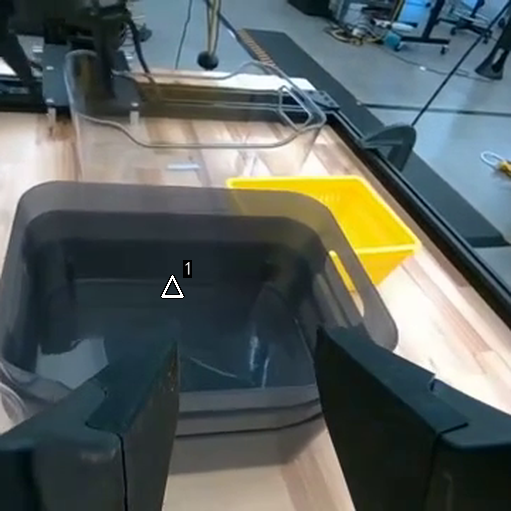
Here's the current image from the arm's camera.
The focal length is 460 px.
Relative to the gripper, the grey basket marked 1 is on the left.
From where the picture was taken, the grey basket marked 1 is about 0.353 m away.
